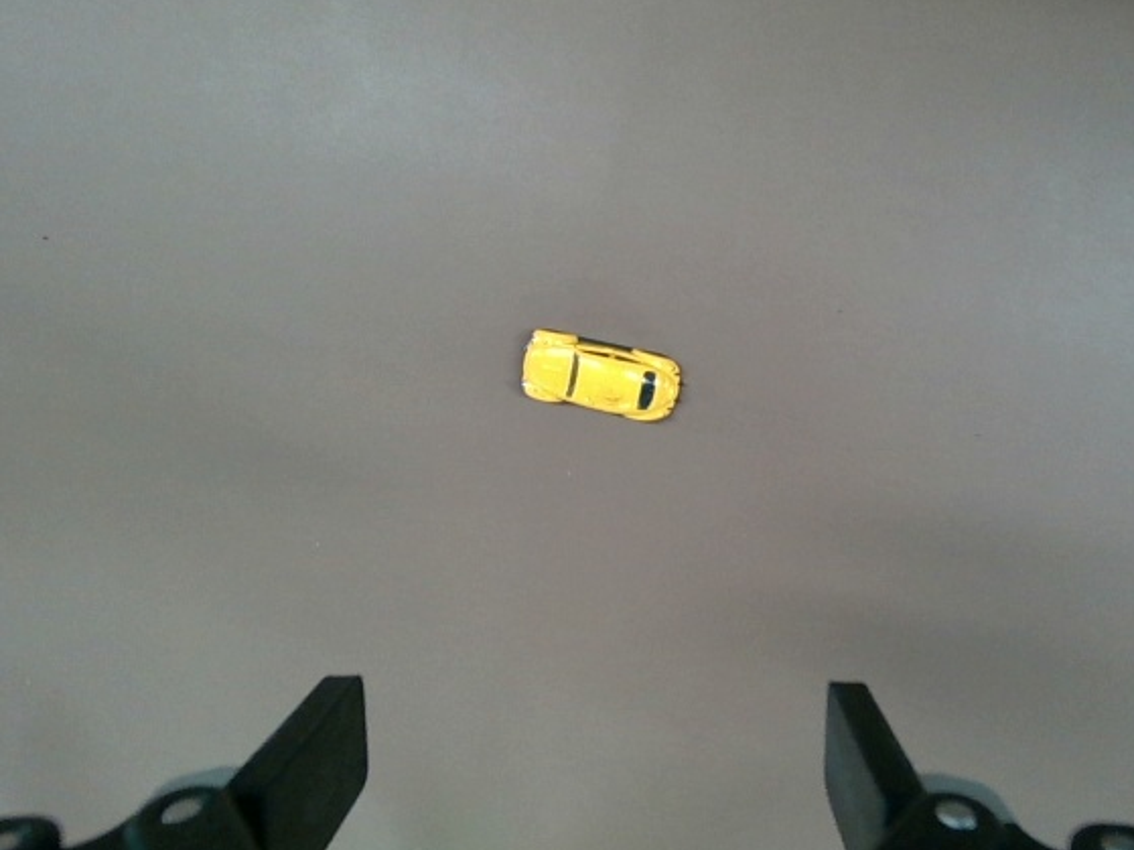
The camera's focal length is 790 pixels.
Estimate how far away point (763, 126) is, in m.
0.514
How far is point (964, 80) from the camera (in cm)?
50.2
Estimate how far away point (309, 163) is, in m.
0.535
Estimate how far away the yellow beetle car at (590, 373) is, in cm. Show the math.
Real size ≈ 10.5 cm
Opposite edges: (523, 360), (678, 392)
Size in the image = √((678 − 523)² + (392 − 360)²) = 158 px
Distance from the camera = focal length × real size ÷ size in the image = 790 × 10.5 ÷ 158 = 52.5 cm
